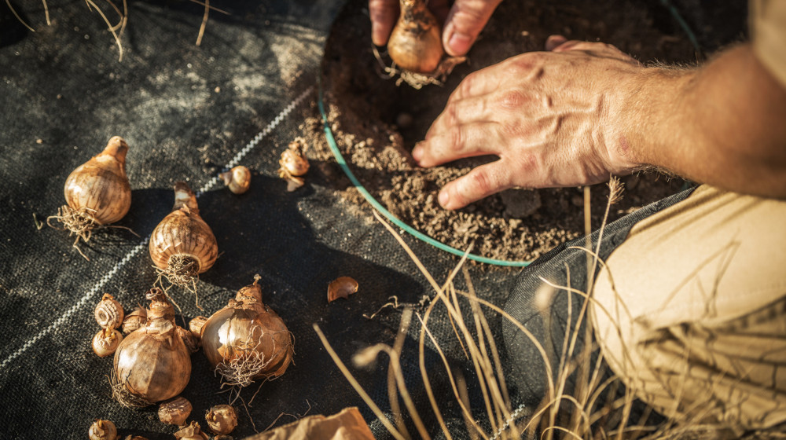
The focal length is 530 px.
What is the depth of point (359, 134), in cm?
39.1
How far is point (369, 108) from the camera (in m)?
0.413
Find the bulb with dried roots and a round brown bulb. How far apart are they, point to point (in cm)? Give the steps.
Bulb with dried roots: pixel (95, 192), depth ≈ 33.1 cm
Round brown bulb: pixel (247, 339), depth ≈ 30.2 cm
Offset in the image plane ≈ 13.5 cm
Depth offset = 33.1 − 30.2 = 2.9 cm
Total distance = √(offset in the image plane² + depth offset²) = √(13.5² + 2.9²) = 13.8 cm
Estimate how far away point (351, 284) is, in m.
0.352
